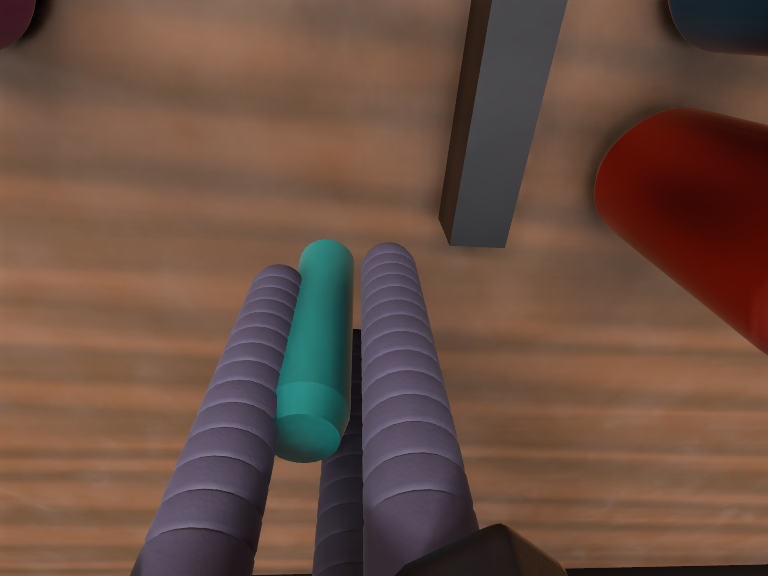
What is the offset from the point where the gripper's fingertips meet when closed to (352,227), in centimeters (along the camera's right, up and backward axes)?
(-0.2, 3.2, -6.8)

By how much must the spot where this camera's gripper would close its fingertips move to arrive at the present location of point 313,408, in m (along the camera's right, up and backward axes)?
(0.000, -0.023, 0.056)

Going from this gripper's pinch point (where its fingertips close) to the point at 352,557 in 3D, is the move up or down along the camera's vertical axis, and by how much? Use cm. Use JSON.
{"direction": "down", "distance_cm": 5.1}

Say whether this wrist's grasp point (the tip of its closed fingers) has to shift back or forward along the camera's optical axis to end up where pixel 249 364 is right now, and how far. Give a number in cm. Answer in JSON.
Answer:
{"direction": "back", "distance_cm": 5.1}

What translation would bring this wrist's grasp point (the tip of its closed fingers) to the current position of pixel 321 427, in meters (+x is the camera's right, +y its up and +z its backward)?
(0.001, -0.027, 0.055)

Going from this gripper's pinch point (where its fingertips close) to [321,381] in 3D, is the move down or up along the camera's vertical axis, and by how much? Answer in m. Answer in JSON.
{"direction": "down", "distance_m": 0.019}

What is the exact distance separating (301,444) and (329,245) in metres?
0.074

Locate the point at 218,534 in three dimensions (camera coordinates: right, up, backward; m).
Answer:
(-0.024, -0.036, -0.060)

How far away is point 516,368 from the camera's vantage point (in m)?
0.266

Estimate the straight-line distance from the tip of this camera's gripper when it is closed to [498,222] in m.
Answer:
0.079

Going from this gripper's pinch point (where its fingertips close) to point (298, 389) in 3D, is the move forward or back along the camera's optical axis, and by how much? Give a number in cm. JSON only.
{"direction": "back", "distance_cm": 5.3}

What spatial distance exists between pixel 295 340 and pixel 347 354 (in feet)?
0.044

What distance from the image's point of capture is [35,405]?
26.2cm

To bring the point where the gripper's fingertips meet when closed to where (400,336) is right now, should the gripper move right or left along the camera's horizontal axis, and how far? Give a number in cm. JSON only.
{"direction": "right", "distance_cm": 1.8}

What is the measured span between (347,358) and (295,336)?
0.55 inches

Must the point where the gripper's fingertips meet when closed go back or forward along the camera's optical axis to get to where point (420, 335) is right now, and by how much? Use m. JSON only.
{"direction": "back", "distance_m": 0.052}

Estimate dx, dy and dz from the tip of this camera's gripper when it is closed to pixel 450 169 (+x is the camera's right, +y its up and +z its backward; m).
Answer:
(0.044, 0.054, -0.045)

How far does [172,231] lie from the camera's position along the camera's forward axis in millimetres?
205

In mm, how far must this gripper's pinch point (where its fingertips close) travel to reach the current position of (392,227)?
78

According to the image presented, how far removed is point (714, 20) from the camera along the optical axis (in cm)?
13.8
